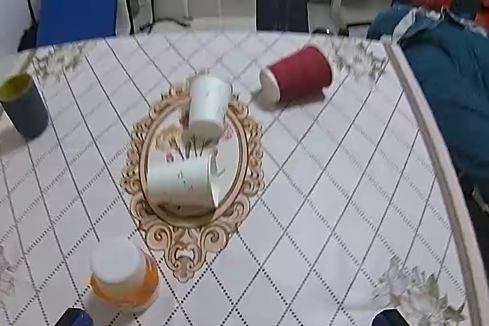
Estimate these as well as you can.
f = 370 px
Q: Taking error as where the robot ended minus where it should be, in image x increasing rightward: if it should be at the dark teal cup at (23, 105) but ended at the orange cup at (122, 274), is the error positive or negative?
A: Positive.
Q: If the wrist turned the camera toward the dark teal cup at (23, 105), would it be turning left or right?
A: Left.
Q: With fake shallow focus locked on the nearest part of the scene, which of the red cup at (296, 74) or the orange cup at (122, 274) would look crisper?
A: The orange cup.
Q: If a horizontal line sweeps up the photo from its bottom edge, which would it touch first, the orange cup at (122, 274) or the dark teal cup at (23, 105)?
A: The orange cup.
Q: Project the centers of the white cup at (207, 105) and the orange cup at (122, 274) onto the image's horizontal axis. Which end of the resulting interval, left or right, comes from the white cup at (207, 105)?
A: Right.
